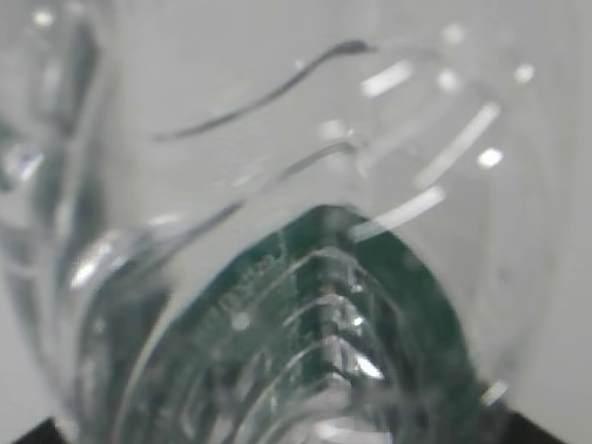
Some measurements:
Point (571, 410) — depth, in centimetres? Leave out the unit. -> 33.3
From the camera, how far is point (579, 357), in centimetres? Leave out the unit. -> 33.7
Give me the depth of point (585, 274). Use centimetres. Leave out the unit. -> 34.4
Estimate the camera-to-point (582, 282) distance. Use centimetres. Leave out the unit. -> 34.3
